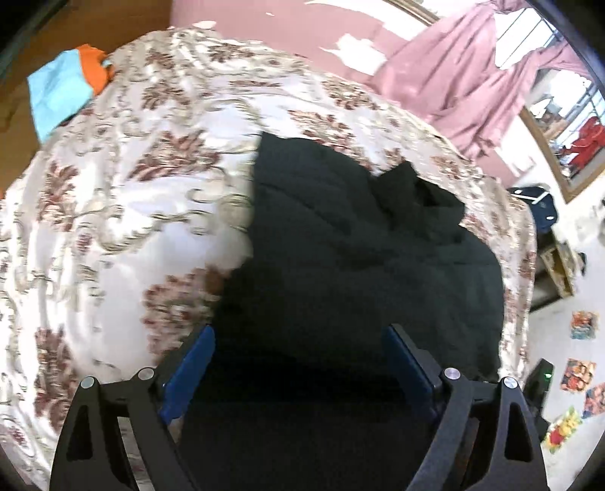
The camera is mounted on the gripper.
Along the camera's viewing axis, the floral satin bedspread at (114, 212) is 21.9cm out.
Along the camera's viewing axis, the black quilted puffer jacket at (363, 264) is 27.0cm out.
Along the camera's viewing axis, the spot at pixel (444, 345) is 28.1cm out.
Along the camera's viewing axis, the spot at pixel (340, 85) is 60.1cm out.
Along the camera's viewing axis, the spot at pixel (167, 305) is 17.5cm out.
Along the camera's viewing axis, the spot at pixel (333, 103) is 57.2cm out.
